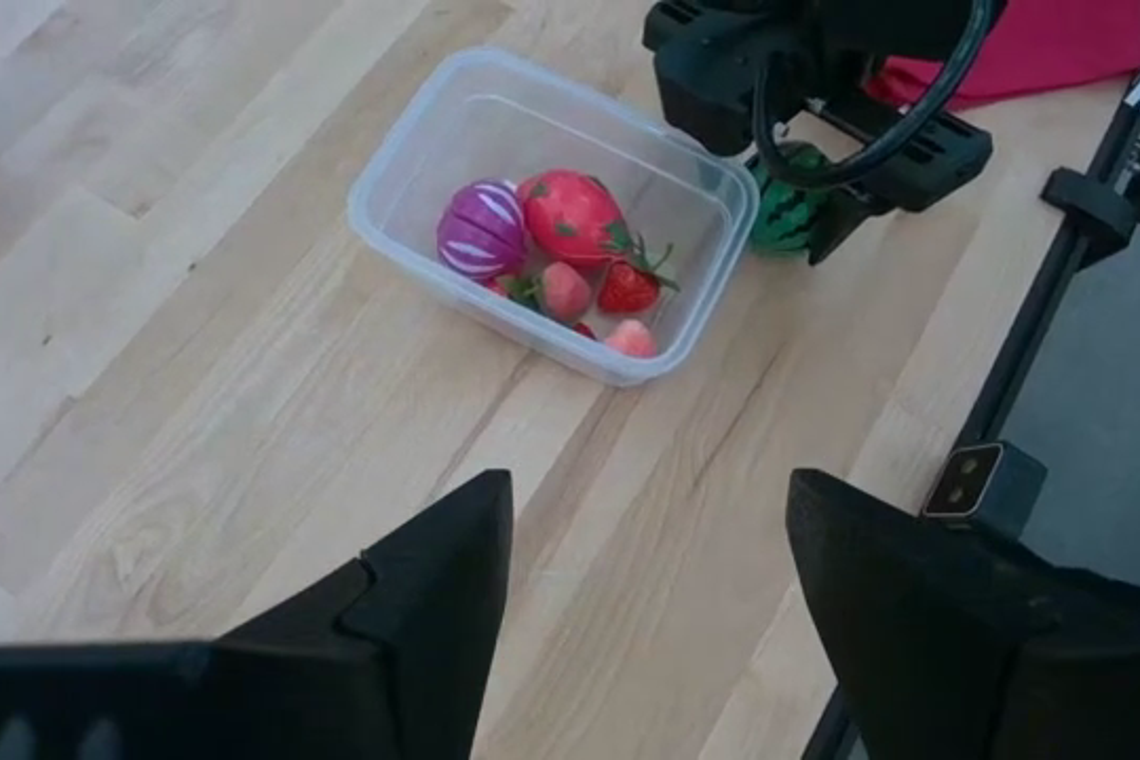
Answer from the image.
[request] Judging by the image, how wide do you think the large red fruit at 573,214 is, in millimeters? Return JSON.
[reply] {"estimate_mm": 48}
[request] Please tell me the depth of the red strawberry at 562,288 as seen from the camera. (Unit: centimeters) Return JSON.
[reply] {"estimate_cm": 36.7}
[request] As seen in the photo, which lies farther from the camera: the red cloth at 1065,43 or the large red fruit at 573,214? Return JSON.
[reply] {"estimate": "red cloth"}
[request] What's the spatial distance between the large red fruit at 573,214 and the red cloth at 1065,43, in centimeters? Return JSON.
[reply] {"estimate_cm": 36.3}
